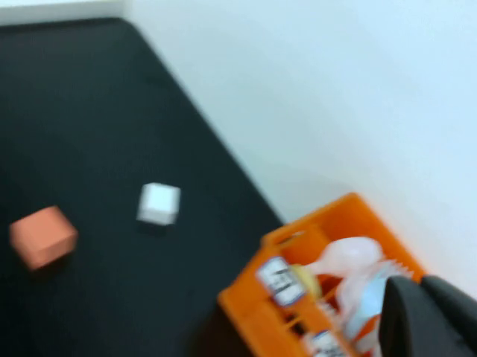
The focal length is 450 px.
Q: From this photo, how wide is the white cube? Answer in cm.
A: roughly 4.2 cm
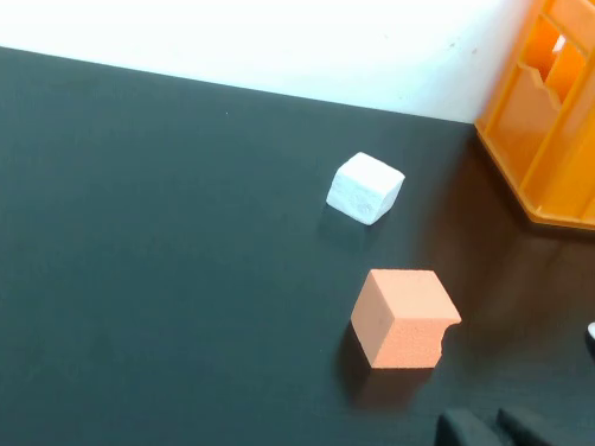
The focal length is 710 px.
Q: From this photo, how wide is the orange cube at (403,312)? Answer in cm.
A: roughly 5.6 cm
